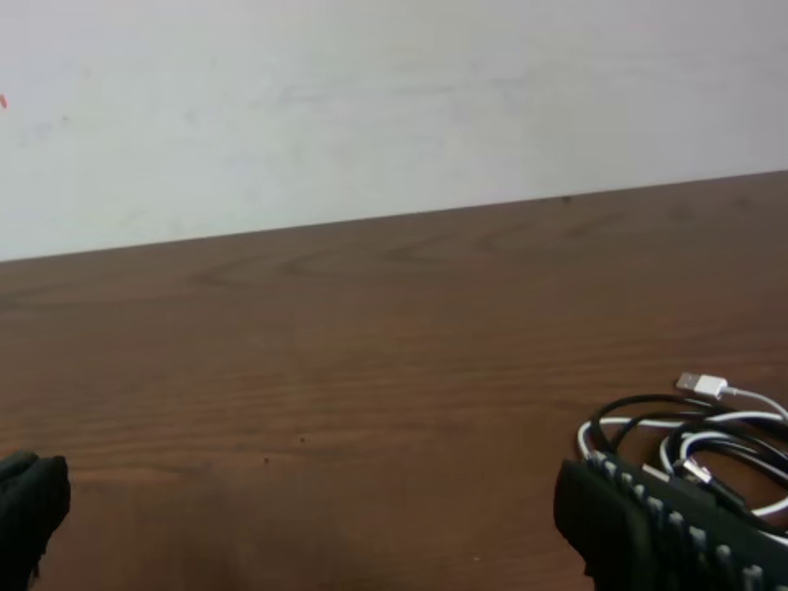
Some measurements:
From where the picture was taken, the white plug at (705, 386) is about 33.9 cm away.
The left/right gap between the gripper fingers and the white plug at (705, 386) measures 25.0 cm to the right.
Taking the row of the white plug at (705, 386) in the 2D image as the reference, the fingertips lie below it.
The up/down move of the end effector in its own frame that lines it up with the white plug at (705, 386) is 12.9 cm down.
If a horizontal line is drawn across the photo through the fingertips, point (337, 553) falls below it.
